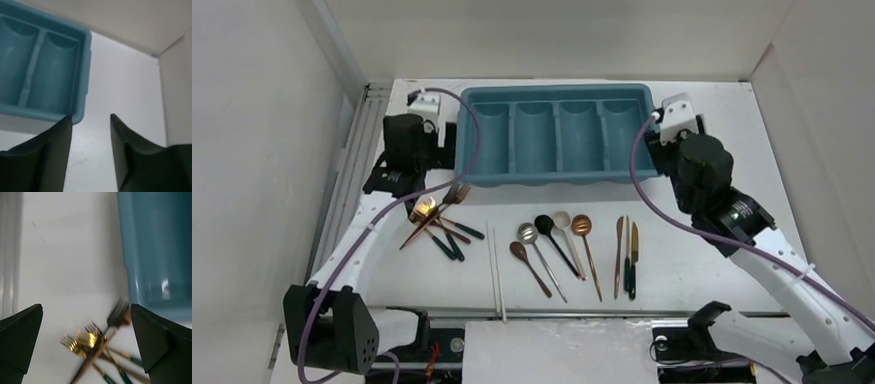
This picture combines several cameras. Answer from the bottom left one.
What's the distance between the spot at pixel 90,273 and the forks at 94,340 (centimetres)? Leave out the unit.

14.0

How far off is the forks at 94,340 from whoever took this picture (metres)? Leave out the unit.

0.311

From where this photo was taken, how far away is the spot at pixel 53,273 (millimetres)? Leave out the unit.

353

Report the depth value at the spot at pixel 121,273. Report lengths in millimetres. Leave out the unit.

328

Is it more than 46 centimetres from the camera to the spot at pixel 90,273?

no

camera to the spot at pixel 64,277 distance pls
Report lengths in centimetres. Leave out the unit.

34.7

